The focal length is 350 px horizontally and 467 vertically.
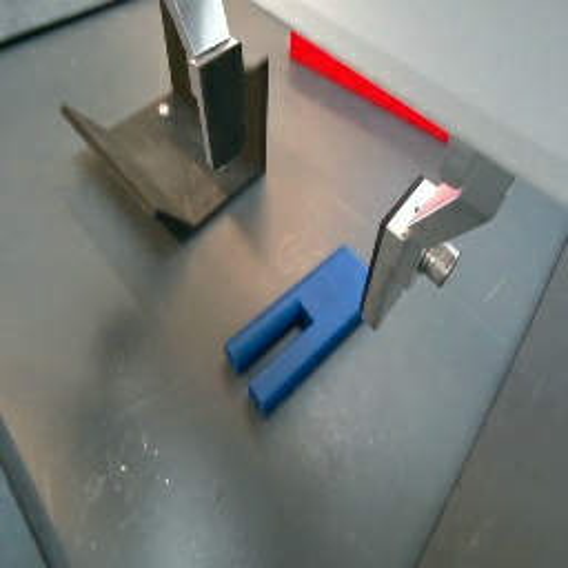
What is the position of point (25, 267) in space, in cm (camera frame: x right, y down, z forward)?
(-17.4, -0.9, 23.7)

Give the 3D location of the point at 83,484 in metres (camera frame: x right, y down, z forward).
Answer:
(-0.101, 0.078, 0.178)

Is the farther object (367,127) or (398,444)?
(367,127)

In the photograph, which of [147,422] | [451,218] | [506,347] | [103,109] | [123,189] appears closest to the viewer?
[451,218]

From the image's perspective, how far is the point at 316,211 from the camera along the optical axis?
276mm

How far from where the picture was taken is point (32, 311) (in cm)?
22.2

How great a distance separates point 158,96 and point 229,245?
0.533 ft

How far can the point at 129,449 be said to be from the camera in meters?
0.187

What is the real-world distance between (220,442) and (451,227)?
14.7cm

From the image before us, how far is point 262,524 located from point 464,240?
217 millimetres

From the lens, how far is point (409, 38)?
6.4 cm

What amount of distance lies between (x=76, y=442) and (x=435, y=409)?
206 mm

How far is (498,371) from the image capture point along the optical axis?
22.0 centimetres

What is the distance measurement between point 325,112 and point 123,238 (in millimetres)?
209

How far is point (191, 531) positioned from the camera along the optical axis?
0.171 m

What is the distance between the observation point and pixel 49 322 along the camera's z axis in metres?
0.219

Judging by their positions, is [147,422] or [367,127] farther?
[367,127]

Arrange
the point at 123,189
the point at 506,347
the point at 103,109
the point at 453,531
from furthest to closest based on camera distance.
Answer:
1. the point at 103,109
2. the point at 123,189
3. the point at 506,347
4. the point at 453,531

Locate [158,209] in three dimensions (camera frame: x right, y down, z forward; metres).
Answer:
(-0.076, -0.036, 0.220)

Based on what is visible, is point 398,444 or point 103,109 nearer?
point 398,444

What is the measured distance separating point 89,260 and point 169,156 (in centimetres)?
9.1

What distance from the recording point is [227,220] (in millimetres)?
267

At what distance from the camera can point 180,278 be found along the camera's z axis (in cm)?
24.0
